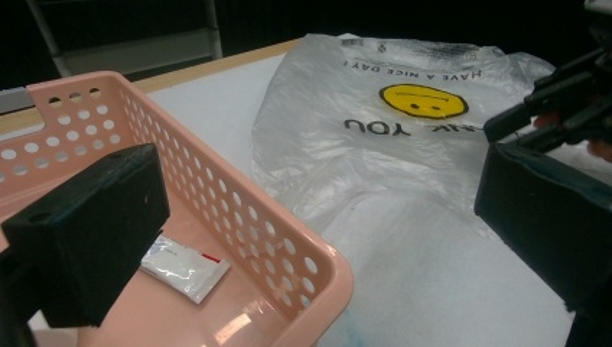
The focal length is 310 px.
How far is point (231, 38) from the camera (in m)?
1.72
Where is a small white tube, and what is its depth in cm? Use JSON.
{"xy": [188, 271], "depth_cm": 20.8}
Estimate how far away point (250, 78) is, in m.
0.48
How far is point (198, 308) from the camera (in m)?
0.20
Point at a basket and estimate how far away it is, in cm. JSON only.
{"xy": [279, 298], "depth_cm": 19.0}
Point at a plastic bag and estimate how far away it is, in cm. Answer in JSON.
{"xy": [378, 104], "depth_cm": 41.5}
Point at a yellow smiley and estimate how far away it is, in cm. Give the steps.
Position in the image: (423, 101)
Edge pixels: (379, 94), (468, 109)
Size in the image = √((468 − 379)² + (109 − 94)²) = 90 px
True size ≈ 11.9 cm
Depth = focal length × true size ÷ size in the image = 310 × 11.9 ÷ 90 = 41.0 cm
